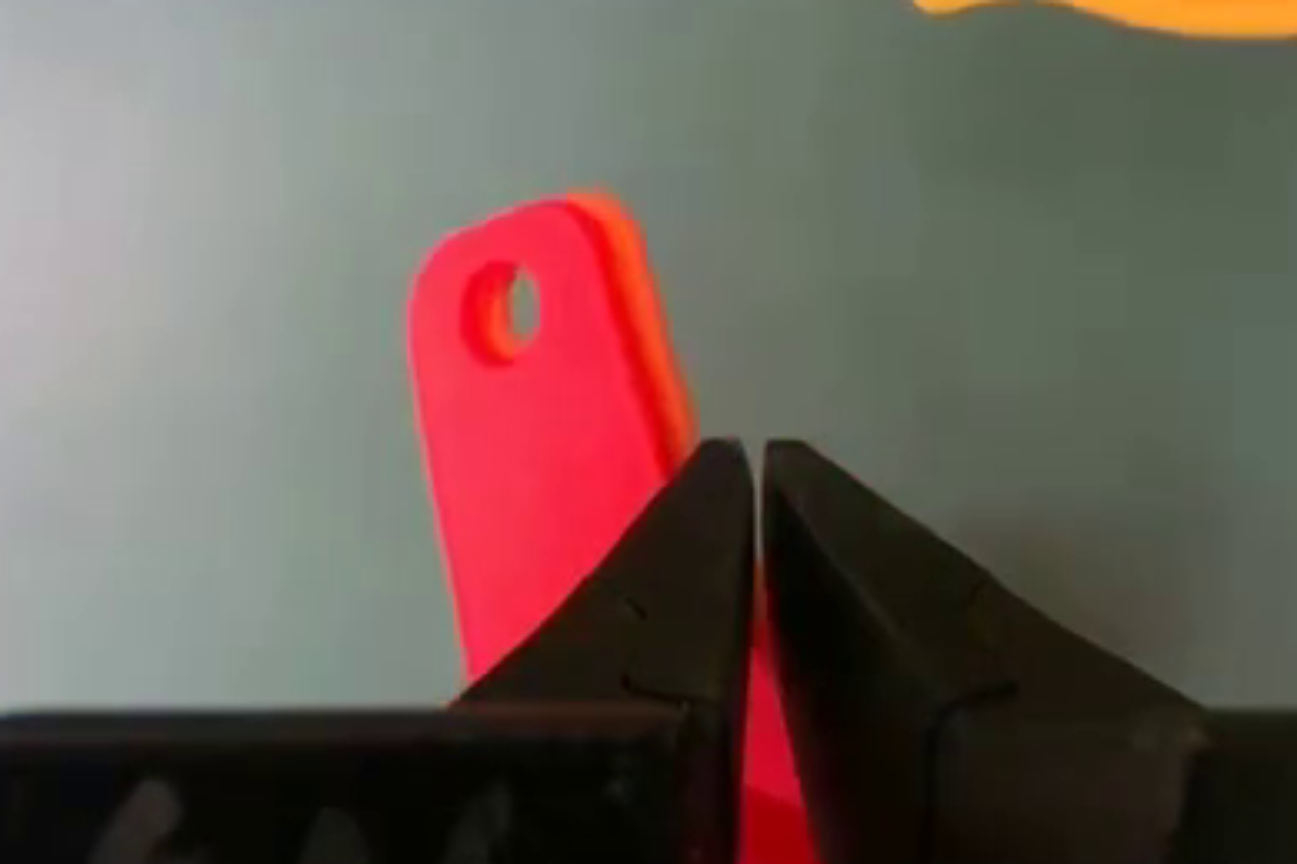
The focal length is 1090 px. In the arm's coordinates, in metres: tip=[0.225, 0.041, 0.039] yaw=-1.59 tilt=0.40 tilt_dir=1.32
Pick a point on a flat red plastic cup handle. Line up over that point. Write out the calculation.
Flat red plastic cup handle: pixel (548, 405)
Going straight down, the gripper lands at: (859, 353)
Offset right in the picture ≈ -0.021 m
Offset up in the picture ≈ 0.008 m (measured in the arm's xy plane; from this camera angle, the point appears below the landing spot)
Picture right, in the arm's axes = (cos(yaw), sin(yaw)) = (cos(-1.59), sin(-1.59)) = (-0.019, -1.000)
Picture up, in the arm's axes = (-sin(yaw), cos(yaw)) = (1.000, -0.019)
Move = offset right × picture right + offset up × picture up = -0.021 × (-0.019, -1.000) + 0.008 × (1.000, -0.019) = (0.008, 0.021) m
New position = tip + move = (0.225, 0.041) + (0.008, 0.021) = (0.233, 0.062) m
Length of the move = √(0.008² + 0.021²) = 0.022 m
Lined up before moving (within 0.02 m)? 0.022 ≥ 0.02, so no
